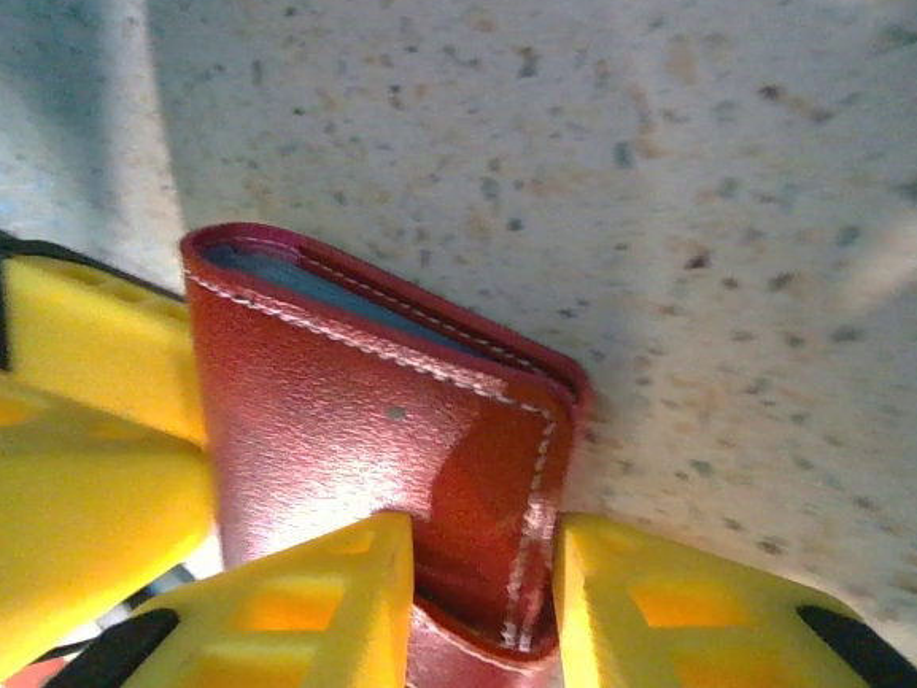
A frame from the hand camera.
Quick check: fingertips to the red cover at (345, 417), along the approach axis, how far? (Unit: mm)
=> Roughly 9 millimeters.
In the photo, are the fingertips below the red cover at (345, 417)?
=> Yes.
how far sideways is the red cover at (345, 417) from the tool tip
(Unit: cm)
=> 2.0 centimeters to the left.
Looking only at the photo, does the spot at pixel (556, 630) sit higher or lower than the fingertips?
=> Lower.
